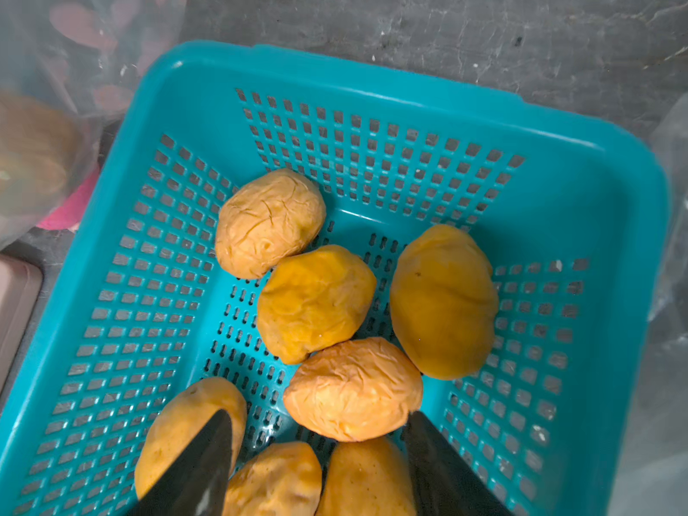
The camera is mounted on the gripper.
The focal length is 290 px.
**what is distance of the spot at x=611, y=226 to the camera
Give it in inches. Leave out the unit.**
5.1

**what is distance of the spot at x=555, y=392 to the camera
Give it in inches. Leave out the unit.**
5.3

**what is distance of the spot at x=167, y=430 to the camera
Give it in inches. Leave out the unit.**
6.9

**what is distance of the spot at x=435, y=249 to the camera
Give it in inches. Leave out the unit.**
6.8

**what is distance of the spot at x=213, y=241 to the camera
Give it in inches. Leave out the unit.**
8.9

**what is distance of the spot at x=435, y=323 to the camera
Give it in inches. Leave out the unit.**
6.5

